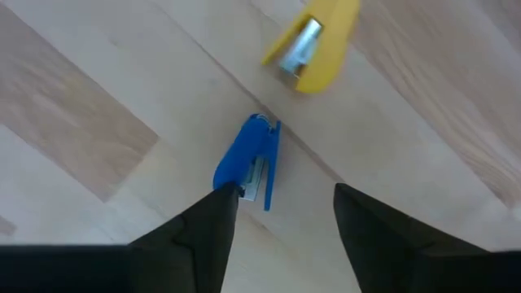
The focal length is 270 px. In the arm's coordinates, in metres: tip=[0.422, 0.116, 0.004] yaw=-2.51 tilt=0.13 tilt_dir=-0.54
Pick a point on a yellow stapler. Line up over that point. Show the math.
Yellow stapler: pixel (313, 44)
Where the gripper would land: (285, 178)
Offset right in the picture ~ 0.009 m
Offset up in the picture ~ 0.058 m
Picture right, in the arm's axes = (cos(yaw), sin(yaw)) = (cos(-2.51), sin(-2.51)) = (-0.807, -0.590)
Picture up, in the arm's axes = (-sin(yaw), cos(yaw)) = (0.590, -0.807)
Move = offset right * picture right + offset up * picture up = 0.009 * (-0.807, -0.590) + 0.058 * (0.590, -0.807) = (0.027, -0.052) m
Target = tip + move = (0.422, 0.116) + (0.027, -0.052) = (0.449, 0.064) m
Length of the move = sqrt(0.027**2 + (-0.052)**2) = 0.059 m
Lined up before moving (within 0.02 m)? 0.059 >= 0.02, so no
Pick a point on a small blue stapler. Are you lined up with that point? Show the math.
Small blue stapler: pixel (248, 163)
Where the gripper would land: (285, 178)
Offset right in the picture ~ -0.016 m
Offset up in the picture ~ 0.012 m
Picture right, in the arm's axes = (cos(yaw), sin(yaw)) = (cos(-2.51), sin(-2.51)) = (-0.807, -0.590)
Picture up, in the arm's axes = (-sin(yaw), cos(yaw)) = (0.590, -0.807)
Move = offset right * picture right + offset up * picture up = -0.016 * (-0.807, -0.590) + 0.012 * (0.590, -0.807) = (0.020, 0.000) m
Target = tip + move = (0.422, 0.116) + (0.020, 0.000) = (0.442, 0.116) m
Length of the move = sqrt(0.020**2 + 0.000**2) = 0.02000 m
Lined up (within 0.02 m)? 0.02000 >= 0.02, so no
